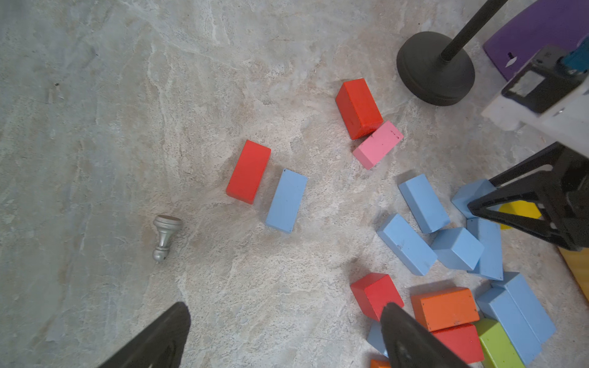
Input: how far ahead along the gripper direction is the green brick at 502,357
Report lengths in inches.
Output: 1.8 in from the fingertips.
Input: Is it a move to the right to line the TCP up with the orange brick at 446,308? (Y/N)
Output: Y.
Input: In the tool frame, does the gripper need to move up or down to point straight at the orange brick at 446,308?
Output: Move down.
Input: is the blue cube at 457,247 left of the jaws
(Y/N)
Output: N.
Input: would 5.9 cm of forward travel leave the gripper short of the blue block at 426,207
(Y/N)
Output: Y.
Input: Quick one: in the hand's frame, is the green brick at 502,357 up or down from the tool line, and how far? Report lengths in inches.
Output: Move the gripper 5.2 in down.
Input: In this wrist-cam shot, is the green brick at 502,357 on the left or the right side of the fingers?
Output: Pretty sure it's right.
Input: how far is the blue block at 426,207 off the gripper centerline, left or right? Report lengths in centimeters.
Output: 15.3 cm to the right, roughly.
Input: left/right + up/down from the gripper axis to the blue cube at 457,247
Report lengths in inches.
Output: It's 6.7 in to the right and 2.0 in down in the gripper's frame.
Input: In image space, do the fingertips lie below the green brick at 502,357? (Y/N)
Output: N.
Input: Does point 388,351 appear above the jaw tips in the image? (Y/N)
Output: N.
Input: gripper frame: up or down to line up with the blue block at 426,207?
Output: The gripper should go down.
